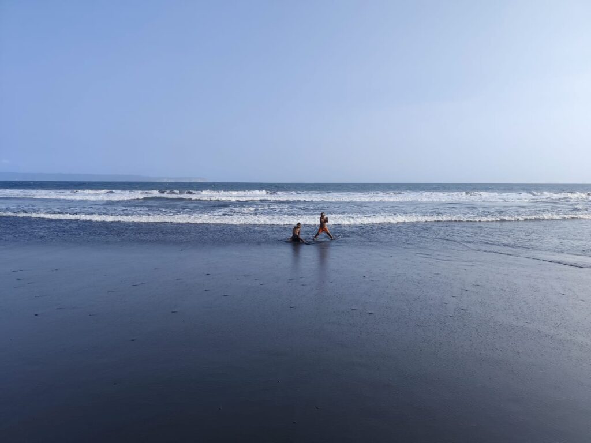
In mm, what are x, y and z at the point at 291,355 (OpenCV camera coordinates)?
(-52, 1620, 4559)

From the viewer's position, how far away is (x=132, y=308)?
634cm

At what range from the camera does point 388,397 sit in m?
3.69

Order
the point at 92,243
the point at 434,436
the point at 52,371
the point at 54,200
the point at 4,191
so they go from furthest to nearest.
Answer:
the point at 4,191, the point at 54,200, the point at 92,243, the point at 52,371, the point at 434,436

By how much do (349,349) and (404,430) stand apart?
1.57 m

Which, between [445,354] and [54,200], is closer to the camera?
[445,354]

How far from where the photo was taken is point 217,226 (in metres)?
17.6

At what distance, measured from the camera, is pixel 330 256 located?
36.5ft

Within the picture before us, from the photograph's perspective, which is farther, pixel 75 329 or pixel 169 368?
pixel 75 329

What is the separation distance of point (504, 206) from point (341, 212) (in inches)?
571

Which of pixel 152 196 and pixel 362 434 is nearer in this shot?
pixel 362 434

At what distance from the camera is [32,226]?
17.3 meters

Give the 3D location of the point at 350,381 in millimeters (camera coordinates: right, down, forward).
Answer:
(576, 1675, 3949)

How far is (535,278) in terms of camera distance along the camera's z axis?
27.6 ft

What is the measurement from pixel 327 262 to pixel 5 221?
58.8ft

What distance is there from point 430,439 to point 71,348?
14.1ft

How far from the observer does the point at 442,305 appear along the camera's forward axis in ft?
21.8

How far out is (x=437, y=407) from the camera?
139 inches

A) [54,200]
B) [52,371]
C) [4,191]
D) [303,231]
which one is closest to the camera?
[52,371]

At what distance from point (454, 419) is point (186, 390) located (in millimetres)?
2526

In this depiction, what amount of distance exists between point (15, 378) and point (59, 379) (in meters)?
0.48

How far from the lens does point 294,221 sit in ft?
65.2

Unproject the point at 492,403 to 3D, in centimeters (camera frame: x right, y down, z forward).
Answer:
(187, 173, 360)
